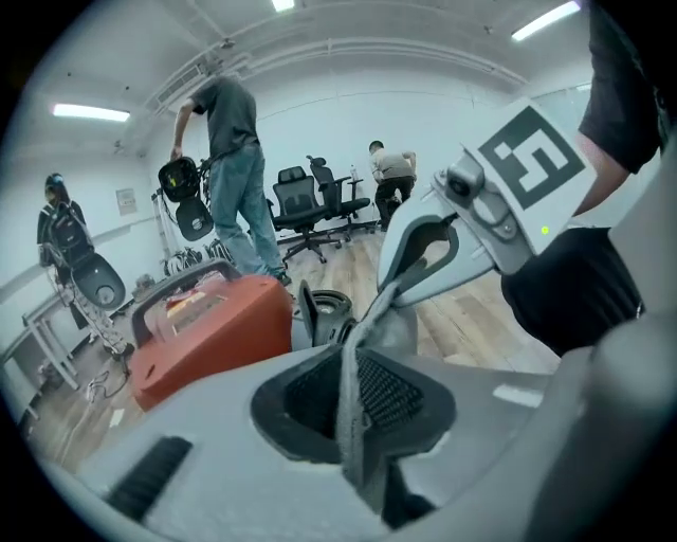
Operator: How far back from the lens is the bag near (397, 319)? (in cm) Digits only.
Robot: 15
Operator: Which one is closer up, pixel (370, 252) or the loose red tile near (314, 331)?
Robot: not in view
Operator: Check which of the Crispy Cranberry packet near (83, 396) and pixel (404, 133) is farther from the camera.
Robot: not in this picture
